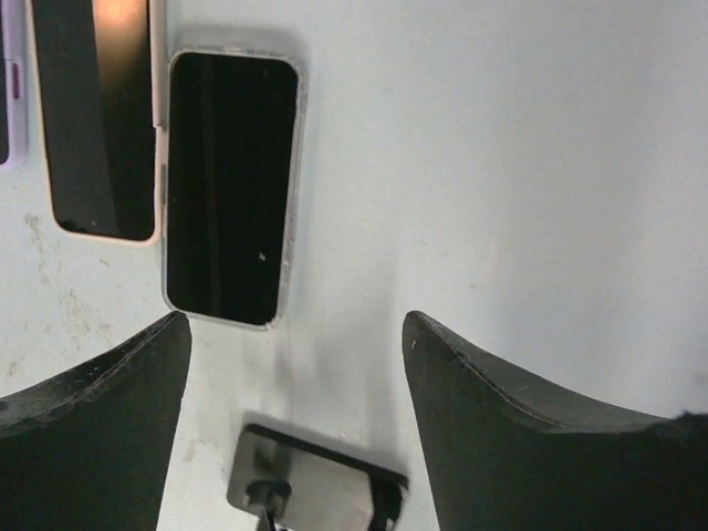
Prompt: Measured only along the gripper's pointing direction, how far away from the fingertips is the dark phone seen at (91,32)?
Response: 0.172 metres

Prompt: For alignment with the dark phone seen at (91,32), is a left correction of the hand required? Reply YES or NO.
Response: YES

